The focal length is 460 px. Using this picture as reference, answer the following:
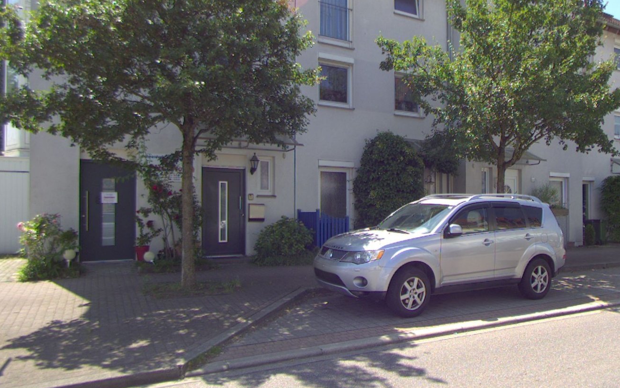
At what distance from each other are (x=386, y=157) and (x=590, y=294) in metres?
5.83

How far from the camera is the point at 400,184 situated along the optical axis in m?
11.7

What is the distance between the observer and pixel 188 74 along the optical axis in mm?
5933

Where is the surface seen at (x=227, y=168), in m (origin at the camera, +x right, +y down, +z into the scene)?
(-1.97, -0.60, 11.58)

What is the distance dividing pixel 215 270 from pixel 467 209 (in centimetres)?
493

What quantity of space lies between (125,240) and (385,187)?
6.07m

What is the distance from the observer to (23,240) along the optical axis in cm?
882

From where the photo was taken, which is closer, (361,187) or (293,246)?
(293,246)

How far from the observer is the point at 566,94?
338 inches

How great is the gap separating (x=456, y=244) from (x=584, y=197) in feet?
44.7

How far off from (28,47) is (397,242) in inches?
198

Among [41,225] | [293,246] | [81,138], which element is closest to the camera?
[81,138]

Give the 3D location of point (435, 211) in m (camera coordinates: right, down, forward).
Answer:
(2.35, 0.31, 8.45)

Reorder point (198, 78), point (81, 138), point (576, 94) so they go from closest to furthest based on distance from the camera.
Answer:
point (198, 78)
point (81, 138)
point (576, 94)

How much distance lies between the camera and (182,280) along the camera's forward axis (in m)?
7.72

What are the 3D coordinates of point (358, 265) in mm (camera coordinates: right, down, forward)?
(650, 924, 6169)

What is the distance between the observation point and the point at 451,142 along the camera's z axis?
9.09 metres

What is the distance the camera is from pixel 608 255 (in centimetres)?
1153

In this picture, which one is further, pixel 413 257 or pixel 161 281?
pixel 161 281

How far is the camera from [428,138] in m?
11.3

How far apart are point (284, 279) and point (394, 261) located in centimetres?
269

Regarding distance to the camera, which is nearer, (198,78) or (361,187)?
(198,78)

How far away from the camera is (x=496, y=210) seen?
28.7 ft
